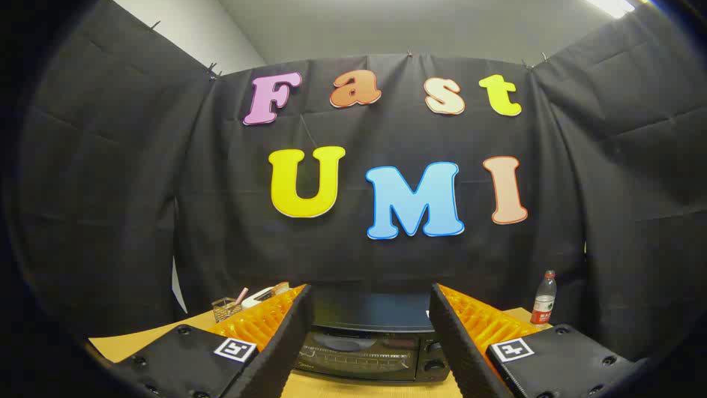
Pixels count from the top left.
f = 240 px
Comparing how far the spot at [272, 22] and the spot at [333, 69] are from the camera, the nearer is the spot at [333, 69].
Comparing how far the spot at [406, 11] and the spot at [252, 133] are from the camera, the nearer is the spot at [252, 133].
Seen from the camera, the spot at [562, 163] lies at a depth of 744 millimeters.
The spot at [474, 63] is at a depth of 995 millimeters.
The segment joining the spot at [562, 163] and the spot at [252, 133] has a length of 1411 millimeters.
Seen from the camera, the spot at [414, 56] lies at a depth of 1041 millimeters.
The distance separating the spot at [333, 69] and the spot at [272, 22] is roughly 1124 millimeters.
